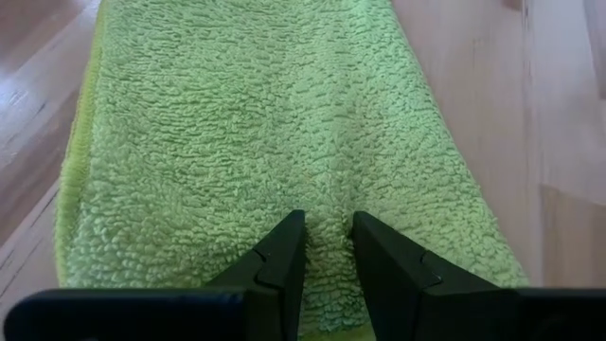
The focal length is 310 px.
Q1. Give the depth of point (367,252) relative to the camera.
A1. about 8.8 centimetres

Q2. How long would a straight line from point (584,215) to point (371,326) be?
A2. about 10.5 centimetres

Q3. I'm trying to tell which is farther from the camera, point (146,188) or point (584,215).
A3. point (584,215)

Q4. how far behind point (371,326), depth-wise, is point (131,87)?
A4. about 2.7 centimetres

